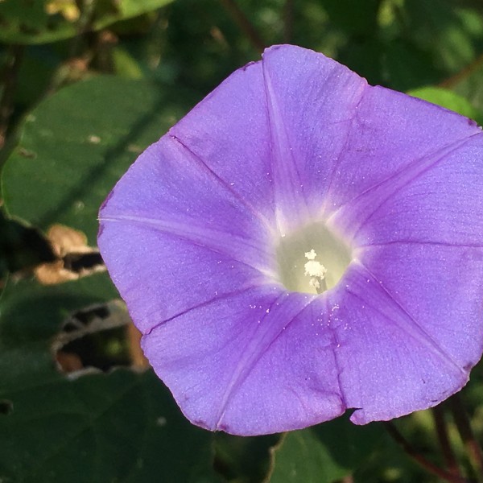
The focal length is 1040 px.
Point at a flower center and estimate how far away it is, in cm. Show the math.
Pixel: (311, 259)
Endpoints: (279, 271), (348, 245)
Span in the image = sqrt((348 - 279)^2 + (271 - 245)^2) = 74 px
Physical span ≈ 1.3 cm
Distance from the camera = focal length * physical span / span in the image = 1040 * 1.3 / 74 = 18.3 cm
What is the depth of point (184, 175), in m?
0.159
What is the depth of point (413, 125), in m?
0.156
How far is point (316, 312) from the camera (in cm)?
15.8
